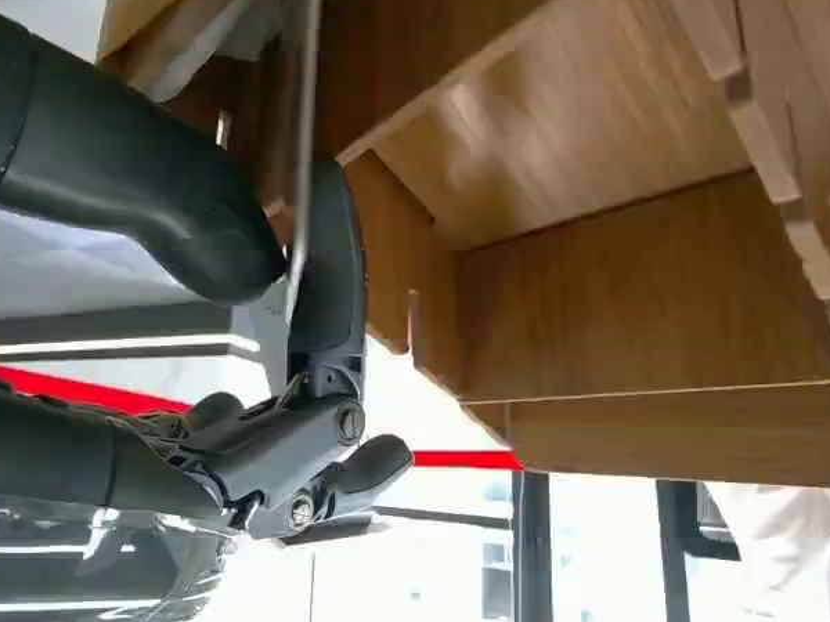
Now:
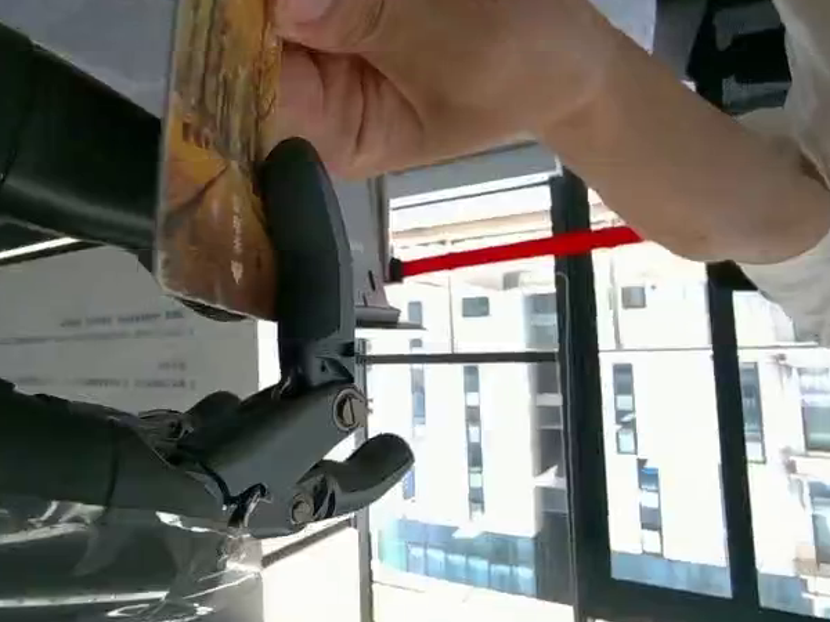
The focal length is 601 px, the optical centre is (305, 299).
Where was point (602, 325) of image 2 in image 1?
[555, 497]
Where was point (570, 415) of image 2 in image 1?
[521, 587]
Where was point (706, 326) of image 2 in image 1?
[653, 510]
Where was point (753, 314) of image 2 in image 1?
hidden
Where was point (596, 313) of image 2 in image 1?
[550, 484]
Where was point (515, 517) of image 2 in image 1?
out of view
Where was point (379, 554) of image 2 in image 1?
out of view
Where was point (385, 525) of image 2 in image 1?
out of view
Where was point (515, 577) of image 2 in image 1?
out of view
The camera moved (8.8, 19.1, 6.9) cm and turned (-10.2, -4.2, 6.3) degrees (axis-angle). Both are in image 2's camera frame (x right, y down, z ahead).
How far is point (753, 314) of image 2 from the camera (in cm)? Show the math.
Same point in image 1: hidden, so can't triangulate
Depth ≈ 278.2 cm
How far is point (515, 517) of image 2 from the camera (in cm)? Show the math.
Same point in image 1: out of view, so can't triangulate
Depth ≈ 356.3 cm
